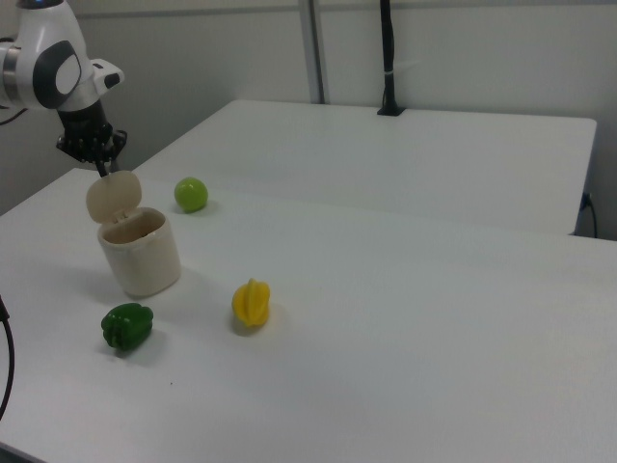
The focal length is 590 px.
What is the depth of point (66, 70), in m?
0.884
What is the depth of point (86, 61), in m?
0.969
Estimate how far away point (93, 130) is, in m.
1.042
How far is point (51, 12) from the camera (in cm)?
87.4
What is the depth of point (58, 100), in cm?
88.9
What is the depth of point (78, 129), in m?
1.030
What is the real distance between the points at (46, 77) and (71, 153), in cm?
26.6
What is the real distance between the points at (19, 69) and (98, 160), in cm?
30.3
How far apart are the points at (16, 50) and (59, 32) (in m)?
0.071
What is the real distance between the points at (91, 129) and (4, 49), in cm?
21.0
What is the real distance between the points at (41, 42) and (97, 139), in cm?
23.7
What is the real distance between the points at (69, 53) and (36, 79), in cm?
7.4
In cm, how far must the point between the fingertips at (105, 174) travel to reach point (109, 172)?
1.7
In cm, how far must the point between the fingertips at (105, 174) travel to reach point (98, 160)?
3.8
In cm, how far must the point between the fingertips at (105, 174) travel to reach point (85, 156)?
5.8
